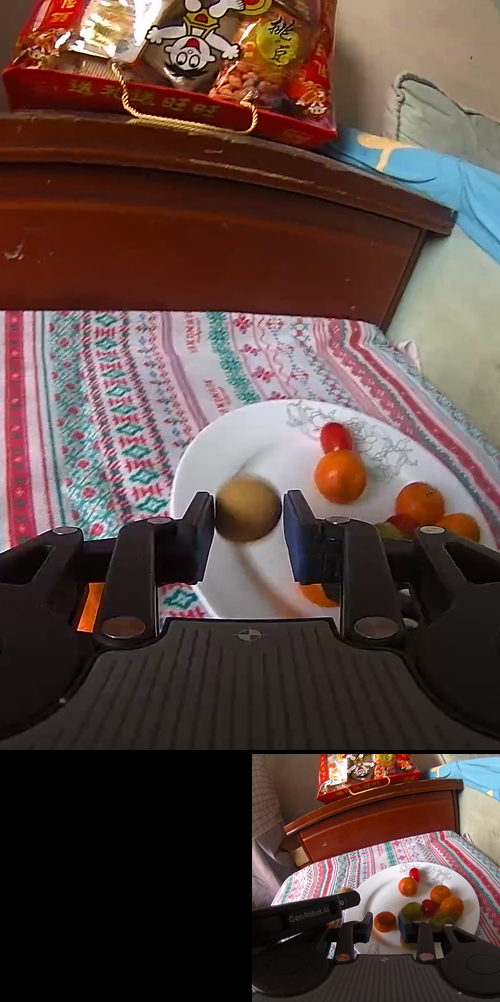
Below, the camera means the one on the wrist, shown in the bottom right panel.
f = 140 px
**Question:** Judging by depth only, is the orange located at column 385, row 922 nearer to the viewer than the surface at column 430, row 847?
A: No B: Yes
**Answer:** B

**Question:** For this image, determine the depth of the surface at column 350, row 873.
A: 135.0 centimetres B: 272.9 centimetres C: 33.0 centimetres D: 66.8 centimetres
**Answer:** C

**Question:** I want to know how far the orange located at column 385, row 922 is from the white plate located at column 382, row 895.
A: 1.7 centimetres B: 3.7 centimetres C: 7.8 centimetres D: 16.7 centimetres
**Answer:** C

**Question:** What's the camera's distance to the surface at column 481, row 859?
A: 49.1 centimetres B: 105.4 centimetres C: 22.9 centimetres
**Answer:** C

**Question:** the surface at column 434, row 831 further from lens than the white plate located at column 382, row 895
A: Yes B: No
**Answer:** A

